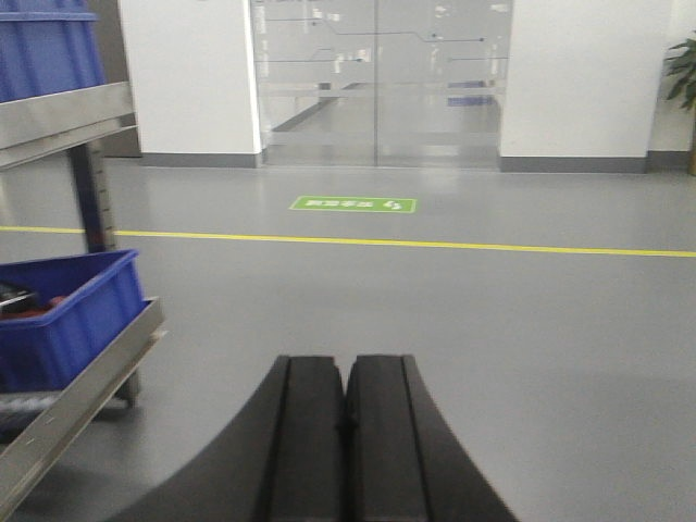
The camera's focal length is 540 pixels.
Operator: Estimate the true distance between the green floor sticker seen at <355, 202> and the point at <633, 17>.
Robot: They're about 6.7 ft apart.
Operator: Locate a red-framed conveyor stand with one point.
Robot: I can't tell, because I don't see any red-framed conveyor stand.
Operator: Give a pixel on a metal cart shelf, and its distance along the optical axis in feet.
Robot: <86, 375>, 3.6 ft
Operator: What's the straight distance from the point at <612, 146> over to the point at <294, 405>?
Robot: They're about 13.0 ft apart.
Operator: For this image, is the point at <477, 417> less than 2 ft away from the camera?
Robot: no
